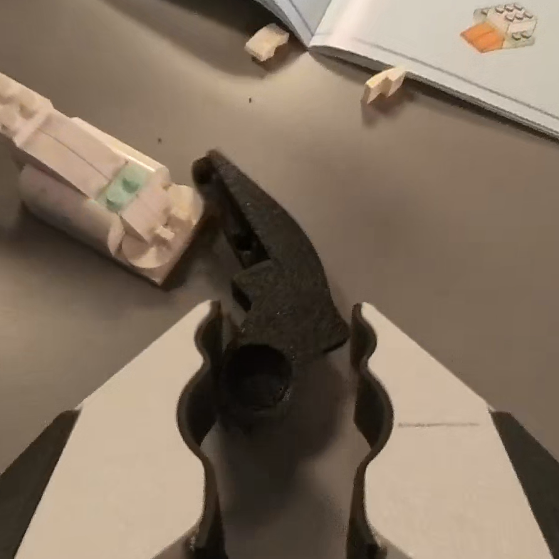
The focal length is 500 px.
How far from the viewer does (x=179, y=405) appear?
93 mm

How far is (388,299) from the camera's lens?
0.532 ft

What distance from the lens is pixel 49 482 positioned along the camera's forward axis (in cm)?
7.6

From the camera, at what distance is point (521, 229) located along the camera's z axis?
0.18 m

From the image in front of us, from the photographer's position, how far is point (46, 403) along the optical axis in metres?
0.14

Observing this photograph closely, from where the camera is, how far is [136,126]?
18.5cm

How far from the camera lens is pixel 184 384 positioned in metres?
0.10

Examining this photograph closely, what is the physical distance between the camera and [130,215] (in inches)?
5.99

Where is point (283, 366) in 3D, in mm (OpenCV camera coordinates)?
(1, 26, 135)

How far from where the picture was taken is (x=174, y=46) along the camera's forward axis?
0.661 ft
